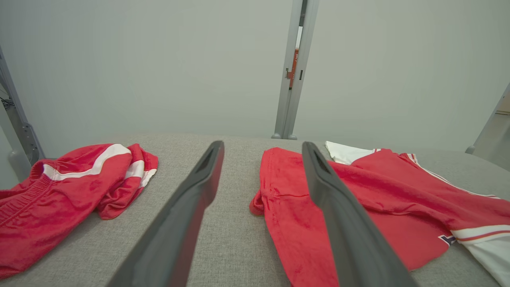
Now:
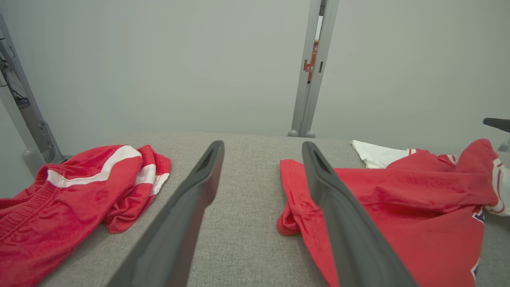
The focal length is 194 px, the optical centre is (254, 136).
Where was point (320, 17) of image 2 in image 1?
[300, 28]
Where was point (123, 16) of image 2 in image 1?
[113, 22]
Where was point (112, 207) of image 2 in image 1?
[105, 196]
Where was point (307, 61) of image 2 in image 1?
[288, 69]
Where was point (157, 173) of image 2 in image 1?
[145, 169]
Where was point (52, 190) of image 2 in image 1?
[48, 182]
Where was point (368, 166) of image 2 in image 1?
[336, 162]
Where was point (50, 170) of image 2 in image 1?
[46, 165]
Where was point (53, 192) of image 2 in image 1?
[49, 184]
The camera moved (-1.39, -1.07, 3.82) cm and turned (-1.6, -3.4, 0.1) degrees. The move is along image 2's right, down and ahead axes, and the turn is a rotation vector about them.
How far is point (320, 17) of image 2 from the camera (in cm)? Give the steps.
Same point in image 1: (300, 28)
Lens distortion: small
Without the rotation = (300, 28) rotated by (1.6, 3.4, -0.1) degrees = (313, 19)
Parallax in x = 313 - 320 = -7 px, too small to triangulate
Depth by eye ~ 58.7 cm
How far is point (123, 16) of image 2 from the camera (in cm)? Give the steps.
Same point in image 1: (113, 22)
Lens distortion: too large to triangulate
Depth by eye ~ 57.5 cm
